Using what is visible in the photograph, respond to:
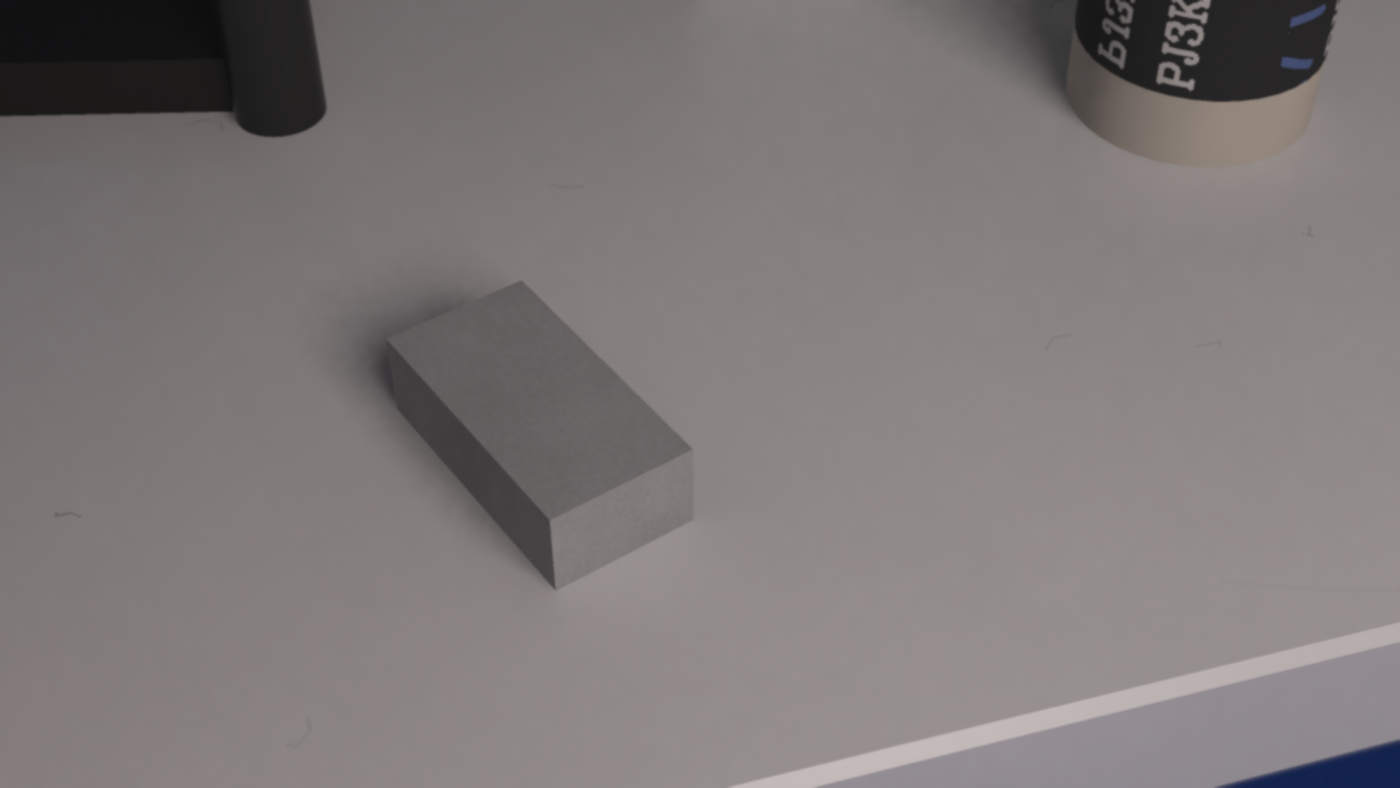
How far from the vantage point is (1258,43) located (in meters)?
0.355

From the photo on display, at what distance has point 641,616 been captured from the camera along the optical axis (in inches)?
11.48

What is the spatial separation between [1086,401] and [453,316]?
0.346 feet

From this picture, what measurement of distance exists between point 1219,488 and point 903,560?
53 millimetres

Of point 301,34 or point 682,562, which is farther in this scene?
point 301,34

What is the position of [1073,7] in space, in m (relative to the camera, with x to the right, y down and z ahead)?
(0.079, -0.082, 0.416)

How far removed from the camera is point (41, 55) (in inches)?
15.04

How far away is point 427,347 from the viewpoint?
0.313m

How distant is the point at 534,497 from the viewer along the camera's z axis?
288mm

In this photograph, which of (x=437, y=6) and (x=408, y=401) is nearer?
(x=408, y=401)

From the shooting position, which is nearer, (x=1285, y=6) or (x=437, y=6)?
(x=1285, y=6)

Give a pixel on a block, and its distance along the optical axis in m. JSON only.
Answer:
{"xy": [542, 433], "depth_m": 0.298}

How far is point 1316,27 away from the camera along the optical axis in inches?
14.15

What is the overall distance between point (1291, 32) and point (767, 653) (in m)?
0.158

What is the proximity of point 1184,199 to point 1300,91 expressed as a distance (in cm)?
3.1

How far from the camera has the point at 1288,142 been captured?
0.377 metres

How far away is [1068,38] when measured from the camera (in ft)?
1.335

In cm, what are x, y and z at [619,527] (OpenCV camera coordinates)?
(-1.2, 2.0, 29.6)
